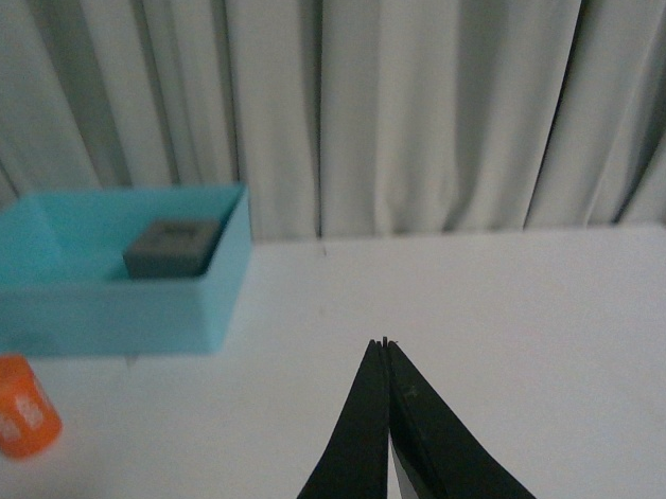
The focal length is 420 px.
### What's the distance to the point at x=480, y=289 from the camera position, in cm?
around 54.7 cm

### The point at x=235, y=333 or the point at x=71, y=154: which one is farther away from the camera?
the point at x=71, y=154

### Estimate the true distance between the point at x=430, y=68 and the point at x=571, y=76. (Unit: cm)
around 18.1 cm

